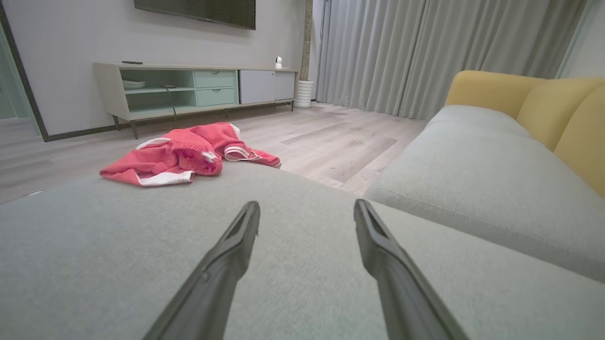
Could you check if point (94, 225) is closer to the camera than 0.6 feet? Yes or no? No.
Estimate depth: the TV cabinet near (188, 85). [feet] It's roughly 6.3 feet from the lens.
What's the camera's distance to point (291, 187), in feet? The camera is 1.4 feet from point (291, 187).
Quick check: how far is the TV cabinet near (188, 85) from point (268, 112), in feet? I get 3.8 feet.
